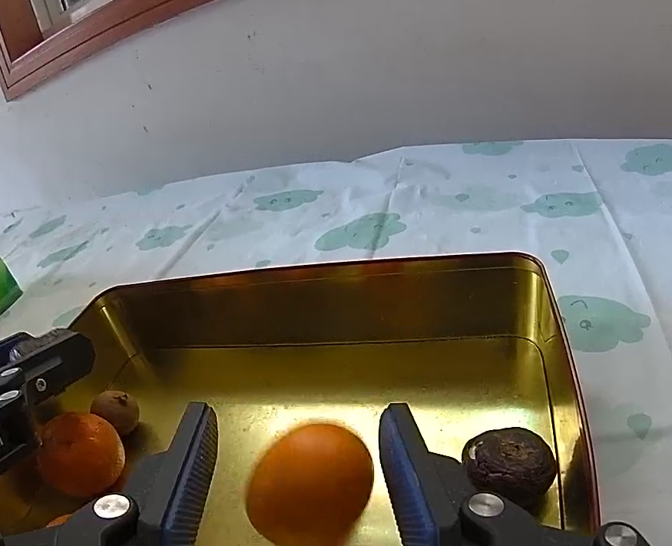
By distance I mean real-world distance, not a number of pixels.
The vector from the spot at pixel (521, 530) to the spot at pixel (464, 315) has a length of 15 centimeters.
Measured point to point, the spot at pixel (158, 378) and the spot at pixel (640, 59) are 58 centimeters apart.
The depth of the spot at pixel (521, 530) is 7 centimeters.
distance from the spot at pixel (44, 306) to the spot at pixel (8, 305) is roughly 6 centimeters
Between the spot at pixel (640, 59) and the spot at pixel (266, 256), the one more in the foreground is the spot at pixel (266, 256).
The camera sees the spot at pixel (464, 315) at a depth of 21 centimeters.
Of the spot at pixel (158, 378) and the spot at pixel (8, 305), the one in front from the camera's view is the spot at pixel (158, 378).
